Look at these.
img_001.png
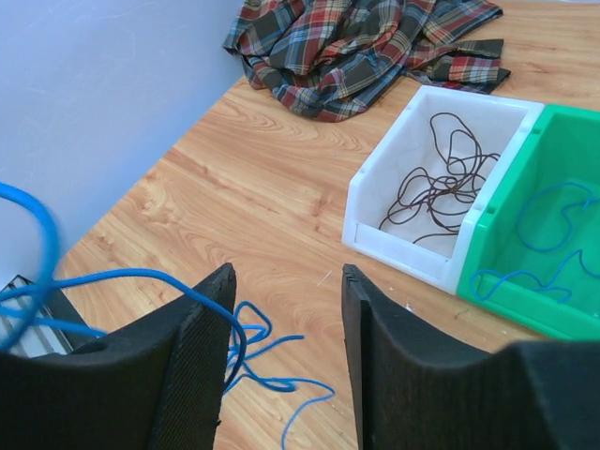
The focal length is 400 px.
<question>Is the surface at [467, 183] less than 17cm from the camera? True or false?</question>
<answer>false</answer>
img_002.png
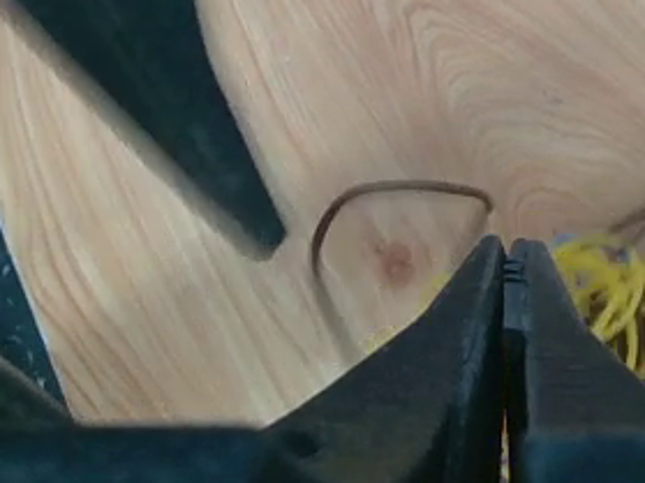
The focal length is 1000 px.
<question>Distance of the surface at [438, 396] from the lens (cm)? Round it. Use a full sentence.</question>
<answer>In camera coordinates, the surface at [438, 396] has a depth of 9cm.</answer>
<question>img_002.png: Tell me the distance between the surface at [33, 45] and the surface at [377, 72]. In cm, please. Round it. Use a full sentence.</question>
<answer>In the real scene, the surface at [33, 45] and the surface at [377, 72] are separated by 15cm, point to point.</answer>
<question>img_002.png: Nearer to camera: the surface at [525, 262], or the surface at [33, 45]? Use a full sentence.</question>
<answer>Comparing the surface at [525, 262] and the surface at [33, 45], the smaller distance from the camera belongs to the surface at [525, 262].</answer>
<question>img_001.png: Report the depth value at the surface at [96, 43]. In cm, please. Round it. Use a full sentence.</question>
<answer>Seen from the camera, the surface at [96, 43] lies at a depth of 57cm.</answer>
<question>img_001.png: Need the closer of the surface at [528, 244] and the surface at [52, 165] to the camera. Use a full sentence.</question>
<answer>Between the surface at [528, 244] and the surface at [52, 165], the one closer to the camera is the surface at [528, 244].</answer>
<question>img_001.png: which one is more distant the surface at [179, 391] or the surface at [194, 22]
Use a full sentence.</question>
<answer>Between the surface at [179, 391] and the surface at [194, 22], the more distant from the lens is the surface at [194, 22].</answer>
